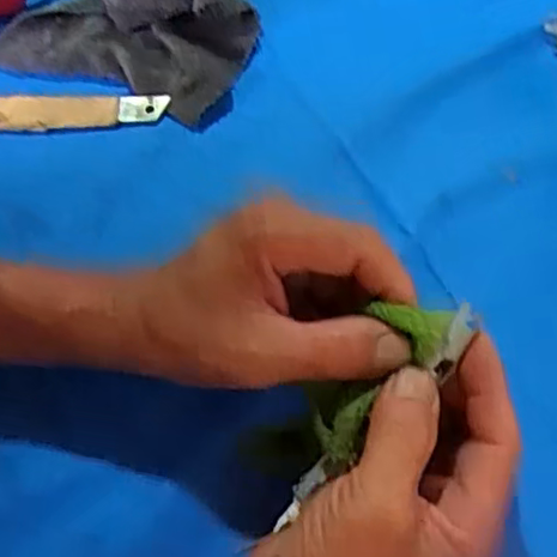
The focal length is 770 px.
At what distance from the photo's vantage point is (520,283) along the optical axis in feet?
1.41

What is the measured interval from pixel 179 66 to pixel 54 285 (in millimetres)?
179

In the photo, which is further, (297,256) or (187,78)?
(187,78)

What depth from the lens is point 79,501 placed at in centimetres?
36.9

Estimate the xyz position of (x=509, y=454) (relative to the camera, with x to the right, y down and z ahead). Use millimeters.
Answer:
(92, 70, 309)

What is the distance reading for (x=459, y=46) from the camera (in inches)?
21.16

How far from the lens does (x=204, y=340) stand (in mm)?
321

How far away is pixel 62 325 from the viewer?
34.4 cm

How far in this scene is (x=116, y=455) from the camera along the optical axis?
1.272 feet

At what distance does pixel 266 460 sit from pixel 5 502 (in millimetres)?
125

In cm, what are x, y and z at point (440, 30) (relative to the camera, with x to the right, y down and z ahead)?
(11.5, -17.7, 54.1)

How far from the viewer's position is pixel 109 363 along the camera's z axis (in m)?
0.35

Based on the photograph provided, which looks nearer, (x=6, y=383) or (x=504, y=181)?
(x=6, y=383)

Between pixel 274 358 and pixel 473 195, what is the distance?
7.38 inches

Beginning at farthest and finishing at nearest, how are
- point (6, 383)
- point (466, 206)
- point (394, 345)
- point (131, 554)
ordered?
1. point (466, 206)
2. point (6, 383)
3. point (131, 554)
4. point (394, 345)

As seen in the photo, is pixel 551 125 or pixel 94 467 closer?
pixel 94 467

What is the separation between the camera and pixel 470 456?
1.034 ft

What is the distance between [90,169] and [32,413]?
0.15 metres

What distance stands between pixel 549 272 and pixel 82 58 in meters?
0.31

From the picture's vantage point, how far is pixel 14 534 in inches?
14.34

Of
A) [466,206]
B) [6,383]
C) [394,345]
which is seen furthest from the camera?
[466,206]

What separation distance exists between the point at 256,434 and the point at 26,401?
0.385 ft

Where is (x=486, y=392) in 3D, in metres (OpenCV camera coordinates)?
(0.085, 0.046, 0.316)
